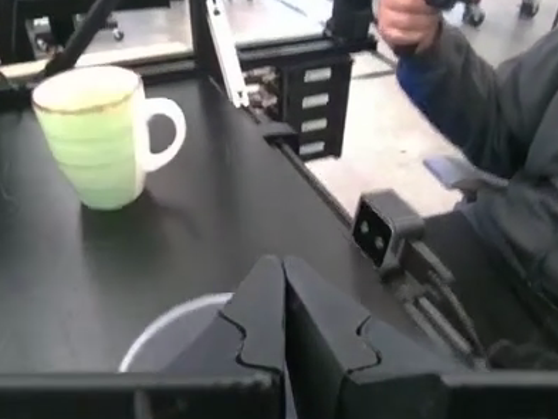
Depth estimate for the surface at (394, 369), please. (Unit: centimeters) A rough figure will do. 6 cm
how about the surface at (391, 350), is it farther than 3 cm from the camera
(yes/no) yes
Quick one: depth of the surface at (181, 311)? (Unit: centimeters) A rough figure will do. 20 cm
So how far away from us is the surface at (264, 181) in this picture? (Unit: centimeters) A rough figure will do. 44 cm
In this image, which is closer: the surface at (305, 145) or the surface at (378, 240)? the surface at (378, 240)
From this vantage point, how far off is the surface at (423, 264)? (Unit: centimeters) A rough figure will do. 31 cm
